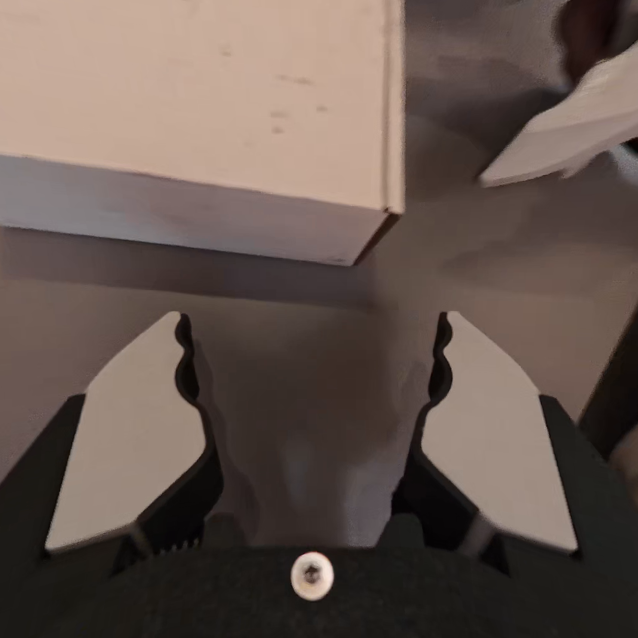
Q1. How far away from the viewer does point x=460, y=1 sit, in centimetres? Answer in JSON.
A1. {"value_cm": 22.2}

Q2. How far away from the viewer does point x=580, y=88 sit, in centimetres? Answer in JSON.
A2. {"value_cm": 12.1}

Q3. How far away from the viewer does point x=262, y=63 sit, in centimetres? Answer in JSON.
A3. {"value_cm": 12.2}

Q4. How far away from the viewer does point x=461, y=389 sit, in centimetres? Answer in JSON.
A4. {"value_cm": 8.6}

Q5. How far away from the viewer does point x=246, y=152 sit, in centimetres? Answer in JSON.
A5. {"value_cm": 11.4}

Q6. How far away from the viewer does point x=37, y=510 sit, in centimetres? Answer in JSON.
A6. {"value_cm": 5.9}

